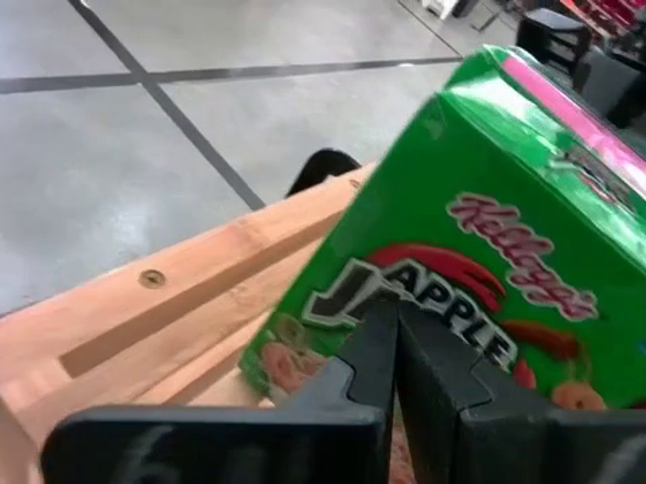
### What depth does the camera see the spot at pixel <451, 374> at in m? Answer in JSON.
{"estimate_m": 0.07}

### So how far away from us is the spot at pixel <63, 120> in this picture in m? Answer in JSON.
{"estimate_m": 1.59}

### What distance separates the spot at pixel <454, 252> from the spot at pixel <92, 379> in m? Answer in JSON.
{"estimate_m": 0.11}

